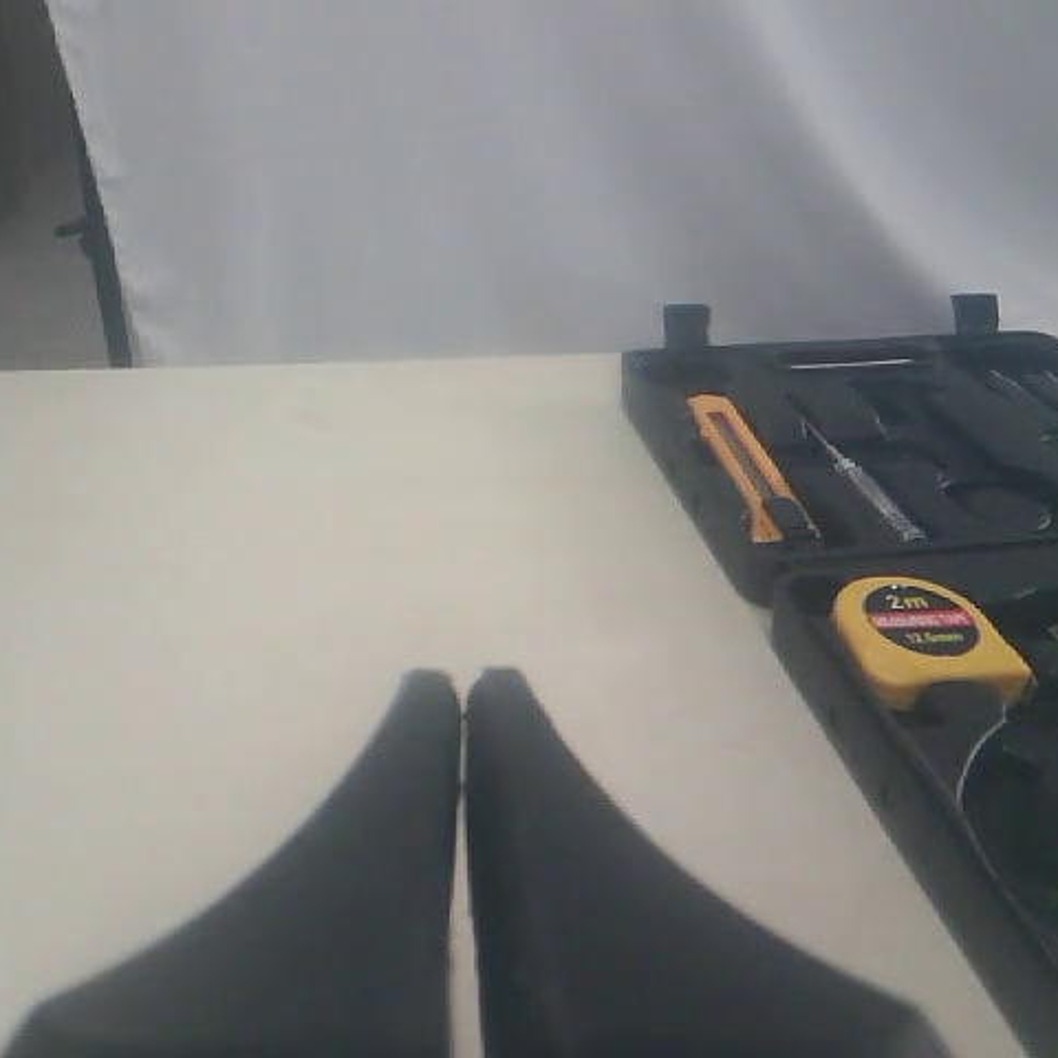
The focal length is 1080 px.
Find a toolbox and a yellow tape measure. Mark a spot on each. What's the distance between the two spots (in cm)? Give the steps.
Toolbox: pixel (946, 508), depth ≈ 47.3 cm
Yellow tape measure: pixel (911, 633), depth ≈ 37.9 cm
Gap in the image plane ≈ 6.7 cm
Depth gap = 47.3 - 37.9 = 9.4 cm
Straight-line distance = √(gap in the image plane² + depth gap²) = √(6.7² + 9.4²) = 11.5 cm
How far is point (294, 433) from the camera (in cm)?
59.2
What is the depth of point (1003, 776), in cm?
33.9
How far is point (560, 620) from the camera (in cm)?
45.5
